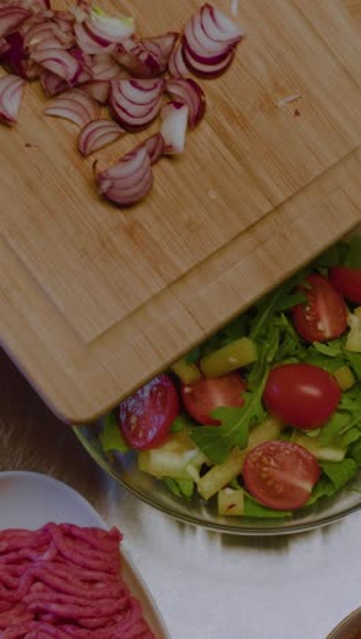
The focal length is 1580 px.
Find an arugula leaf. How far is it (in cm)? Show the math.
Location: (230, 426)
Edges: (204, 452), (267, 376)
Apparent size = sqrt((267 - 204)**2 + (452 - 376)**2) = 99 px
Physical size ~ 4.9 cm
Depth = focal length * physical size / apparent size = 1580 * 4.9 / 99 = 78.2 cm
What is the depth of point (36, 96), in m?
0.711
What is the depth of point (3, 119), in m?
0.702
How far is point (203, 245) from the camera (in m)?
0.713
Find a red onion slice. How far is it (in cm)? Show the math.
Location: (127, 179)
Edges: (107, 198), (148, 157)
Apparent size = sqrt((148 - 107)**2 + (198 - 157)**2) = 58 px
Physical size ~ 2.6 cm
Depth = focal length * physical size / apparent size = 1580 * 2.6 / 58 = 70.8 cm
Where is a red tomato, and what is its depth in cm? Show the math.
Location: (301, 395)
Edges: (265, 387), (337, 403)
Apparent size = sqrt((337 - 265)**2 + (403 - 387)**2) = 74 px
Physical size ~ 3.6 cm
Depth = focal length * physical size / apparent size = 1580 * 3.6 / 74 = 76.9 cm
